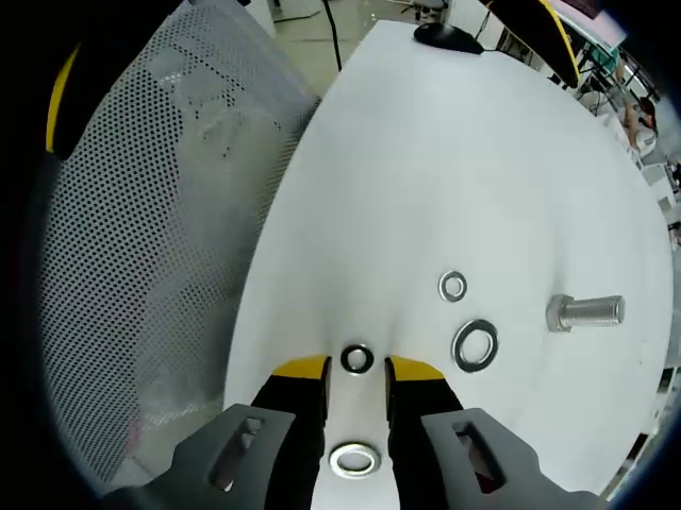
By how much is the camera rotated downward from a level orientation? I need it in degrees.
76

